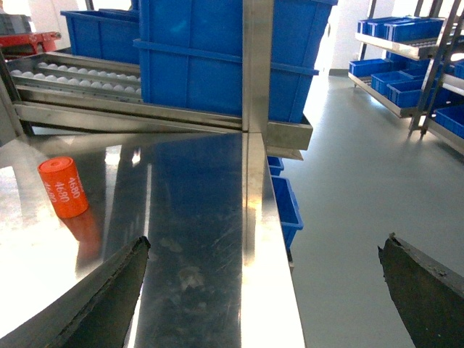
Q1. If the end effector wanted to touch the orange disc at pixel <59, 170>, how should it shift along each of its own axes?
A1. left: 26.1 centimeters; down: 12.1 centimeters; forward: 27.9 centimeters

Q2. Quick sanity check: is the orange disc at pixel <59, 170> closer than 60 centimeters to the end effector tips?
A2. yes

